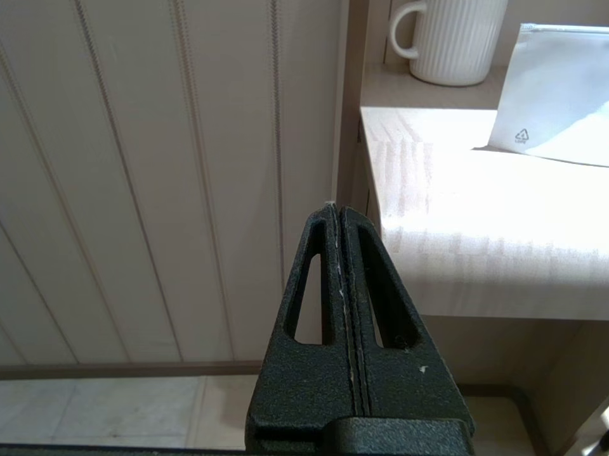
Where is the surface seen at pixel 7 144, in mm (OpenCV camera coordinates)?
(-404, -114, 555)

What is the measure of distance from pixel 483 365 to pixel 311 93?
2.221 feet

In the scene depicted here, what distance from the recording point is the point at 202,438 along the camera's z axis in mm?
789

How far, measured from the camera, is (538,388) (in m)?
0.857

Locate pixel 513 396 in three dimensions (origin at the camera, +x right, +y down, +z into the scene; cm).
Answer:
(45.9, 37.1, 89.4)

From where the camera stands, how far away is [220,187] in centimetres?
61.1

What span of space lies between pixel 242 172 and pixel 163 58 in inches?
7.03

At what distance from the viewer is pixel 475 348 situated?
2.694ft

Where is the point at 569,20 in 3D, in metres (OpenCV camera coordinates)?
(0.327, -0.256, 0.507)

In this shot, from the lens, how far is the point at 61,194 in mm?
608

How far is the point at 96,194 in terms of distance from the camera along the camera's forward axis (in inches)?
24.02

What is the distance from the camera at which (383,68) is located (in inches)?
18.41

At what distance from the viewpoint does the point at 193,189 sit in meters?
0.611

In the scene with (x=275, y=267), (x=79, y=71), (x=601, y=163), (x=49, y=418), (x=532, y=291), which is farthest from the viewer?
(x=49, y=418)

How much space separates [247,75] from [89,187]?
29.3 centimetres

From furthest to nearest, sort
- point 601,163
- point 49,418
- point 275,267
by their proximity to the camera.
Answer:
point 49,418
point 275,267
point 601,163

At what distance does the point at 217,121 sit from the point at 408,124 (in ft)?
0.921

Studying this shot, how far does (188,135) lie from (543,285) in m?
0.460

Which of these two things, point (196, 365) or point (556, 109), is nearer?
point (556, 109)

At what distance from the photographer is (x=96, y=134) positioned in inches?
21.73

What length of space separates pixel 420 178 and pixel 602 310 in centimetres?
15.2

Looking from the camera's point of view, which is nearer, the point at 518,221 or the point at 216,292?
the point at 518,221

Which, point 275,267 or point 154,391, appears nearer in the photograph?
point 275,267
